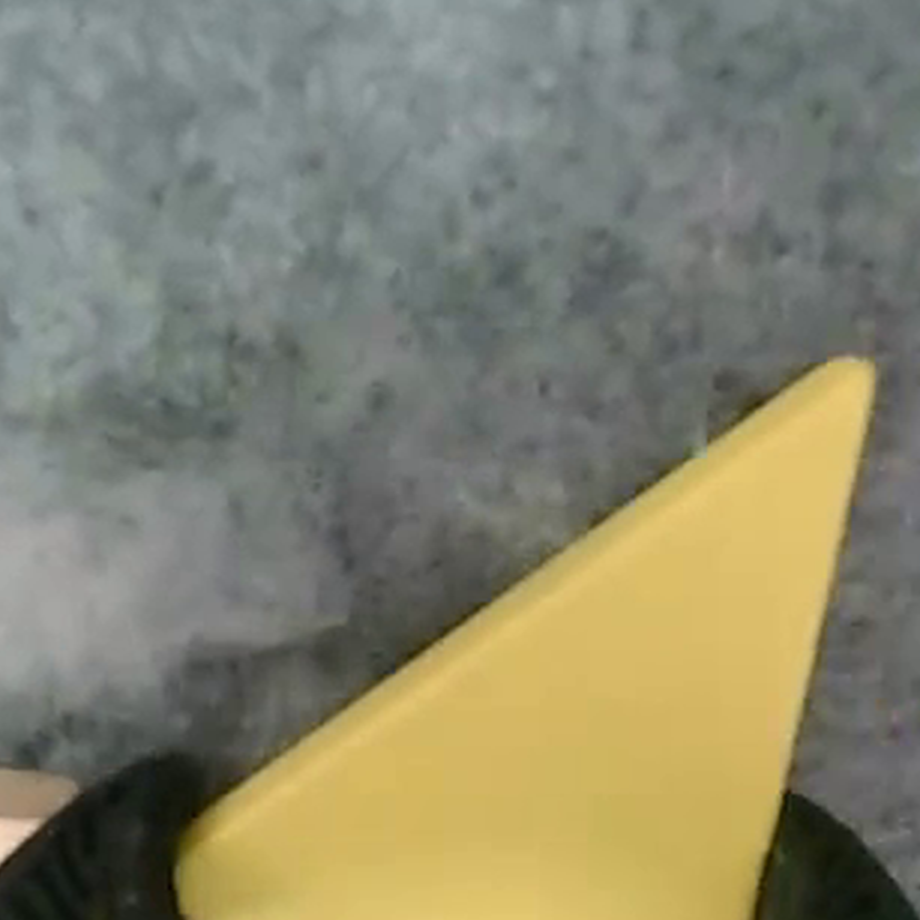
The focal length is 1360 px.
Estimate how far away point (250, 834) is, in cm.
11.1
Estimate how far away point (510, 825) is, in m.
0.111
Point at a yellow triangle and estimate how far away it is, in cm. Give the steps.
Position in the image: (486, 888)
Endpoints: (302, 746), (763, 853)
Size in the image = √((763 − 302)² + (853 − 746)²) = 473 px
Actual size ≈ 3.9 cm
Depth = focal length × actual size ÷ size in the image = 1360 × 3.9 ÷ 473 = 11.2 cm
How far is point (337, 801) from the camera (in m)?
0.110
